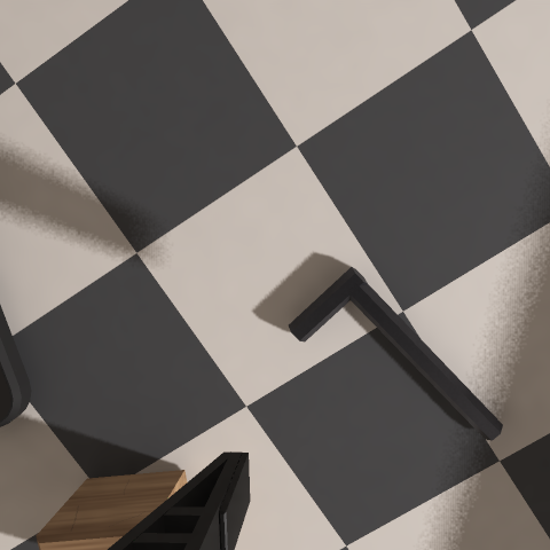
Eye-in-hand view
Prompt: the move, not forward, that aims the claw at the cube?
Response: Left by 7.9 cm, then down by 3.0 cm

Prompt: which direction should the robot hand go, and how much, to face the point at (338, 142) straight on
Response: Left by 1.6 cm, then up by 6.8 cm

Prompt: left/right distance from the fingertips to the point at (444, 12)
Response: Right by 1.1 cm

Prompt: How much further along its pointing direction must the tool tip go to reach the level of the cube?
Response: Around 3.3 cm

